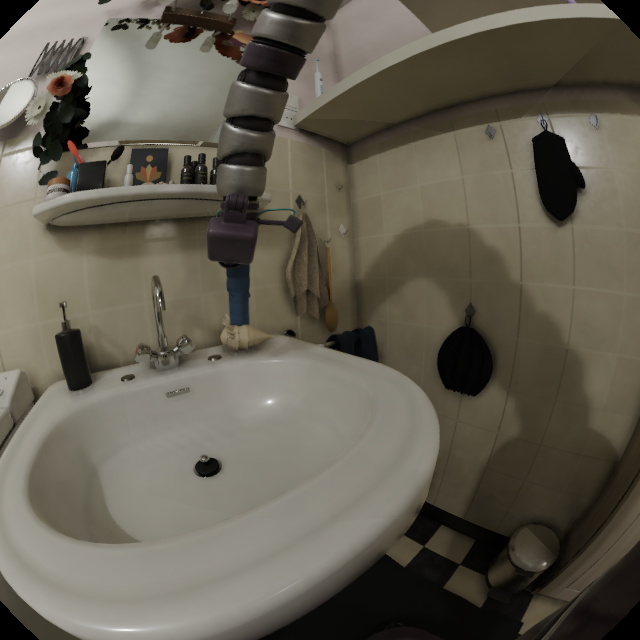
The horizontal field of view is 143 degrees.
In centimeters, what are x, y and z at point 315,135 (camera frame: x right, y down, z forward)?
(-1.6, -67.3, 76.8)

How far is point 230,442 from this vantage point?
45.7 centimetres

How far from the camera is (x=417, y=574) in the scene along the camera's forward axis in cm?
54.7

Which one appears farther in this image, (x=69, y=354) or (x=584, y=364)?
(x=584, y=364)

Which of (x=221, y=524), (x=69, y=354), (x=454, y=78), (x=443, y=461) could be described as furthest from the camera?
(x=443, y=461)

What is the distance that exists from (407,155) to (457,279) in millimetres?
434

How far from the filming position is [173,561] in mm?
102

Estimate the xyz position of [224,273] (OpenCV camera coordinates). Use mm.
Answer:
(-256, -125, 648)

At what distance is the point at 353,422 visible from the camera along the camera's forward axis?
0.414 metres

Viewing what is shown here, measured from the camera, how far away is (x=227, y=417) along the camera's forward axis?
51.3cm

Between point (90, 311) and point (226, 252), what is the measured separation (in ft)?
1.412

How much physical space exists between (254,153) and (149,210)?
0.308m

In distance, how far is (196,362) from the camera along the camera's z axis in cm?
54.1

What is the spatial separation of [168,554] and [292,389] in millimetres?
446

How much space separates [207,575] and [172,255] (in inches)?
24.91

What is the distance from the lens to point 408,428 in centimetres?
26.8

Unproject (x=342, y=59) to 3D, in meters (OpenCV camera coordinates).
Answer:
(0.103, -1.191, 0.735)

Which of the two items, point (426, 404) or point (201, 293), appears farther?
point (201, 293)

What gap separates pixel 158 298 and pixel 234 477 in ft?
1.080

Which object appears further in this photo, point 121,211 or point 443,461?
point 443,461

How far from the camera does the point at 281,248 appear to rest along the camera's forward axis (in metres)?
0.751

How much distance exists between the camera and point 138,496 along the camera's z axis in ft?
0.900

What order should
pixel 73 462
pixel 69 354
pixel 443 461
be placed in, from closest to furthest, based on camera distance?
pixel 73 462
pixel 69 354
pixel 443 461
